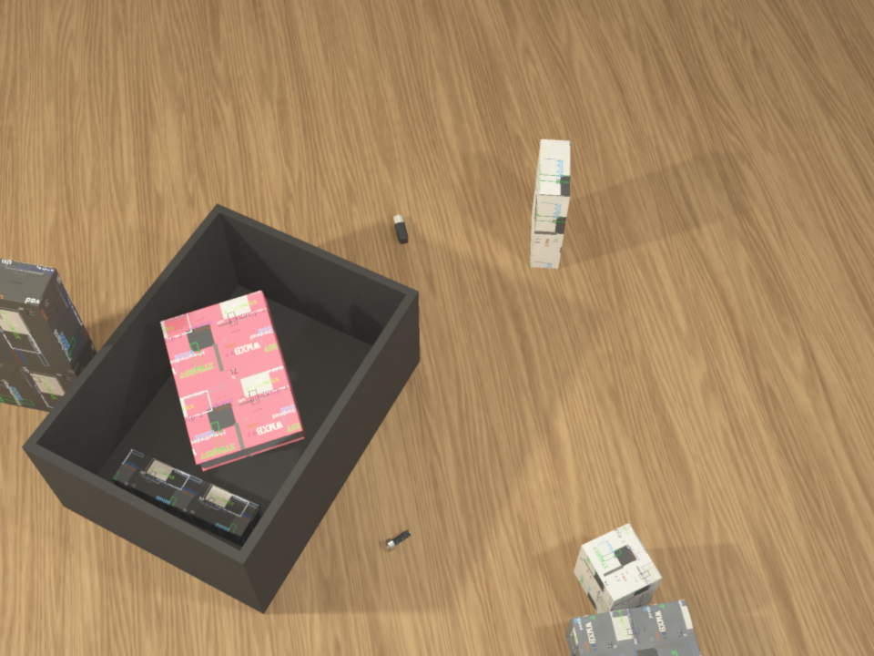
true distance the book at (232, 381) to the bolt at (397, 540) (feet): 1
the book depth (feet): 4
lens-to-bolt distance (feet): 5
